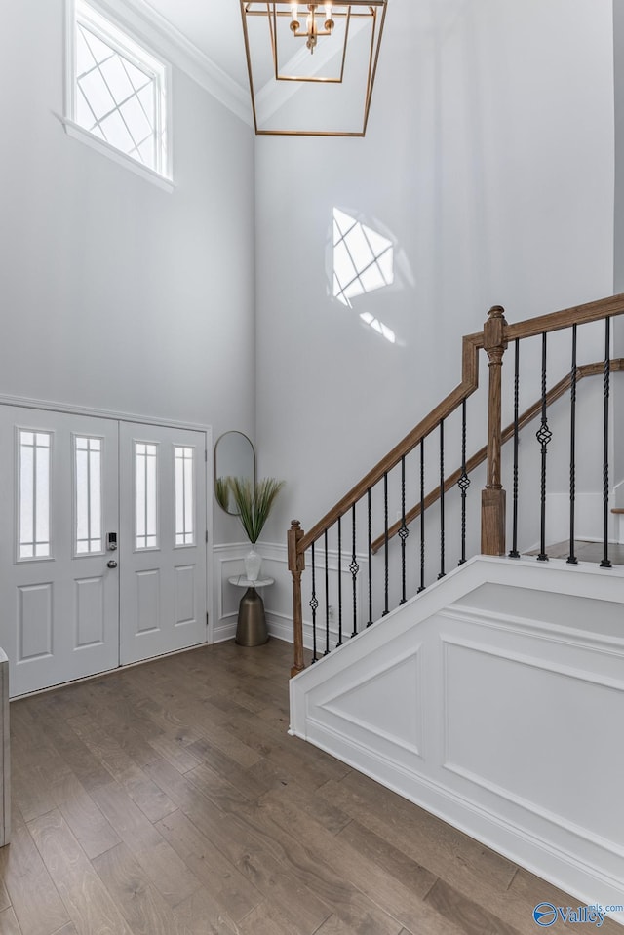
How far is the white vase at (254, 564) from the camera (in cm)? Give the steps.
Opposite edges: (253, 546), (253, 582)
Actual size ≈ 33.3 cm
Apparent size = 582 − 546 = 36 px
Focal length ≈ 450 px
Depth = focal length × actual size / apparent size = 450 × 33.3 / 36 = 416.2 cm
